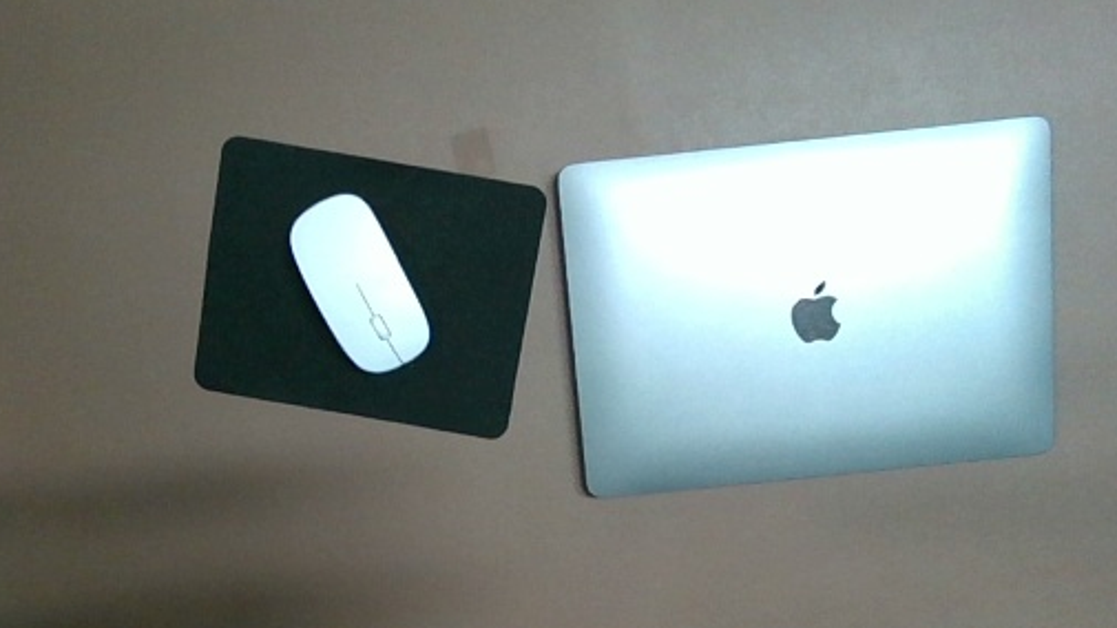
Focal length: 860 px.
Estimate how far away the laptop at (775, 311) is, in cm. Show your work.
Actual span ≈ 30.4 cm
Edges: (572, 332), (1052, 283)
Span in the image = sqrt((1052 - 572)^2 + (332 - 283)^2) = 482 px
Depth = focal length * actual span / span in the image = 860 * 30.4 / 482 = 54.2 cm
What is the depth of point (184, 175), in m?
0.540
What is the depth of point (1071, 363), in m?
0.547
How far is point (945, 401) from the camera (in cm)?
54.7
